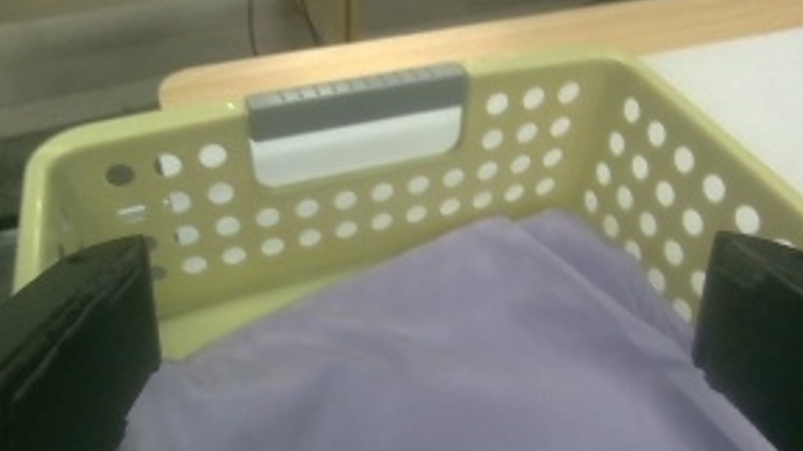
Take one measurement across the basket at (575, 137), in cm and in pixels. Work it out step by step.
True size: about 21.1 cm
Edges: (19, 231), (770, 174)
Apparent size = sqrt((770 - 19)^2 + (231 - 174)^2) = 753 px
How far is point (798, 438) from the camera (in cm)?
7.5
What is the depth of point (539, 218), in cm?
25.2
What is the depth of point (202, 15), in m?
1.61
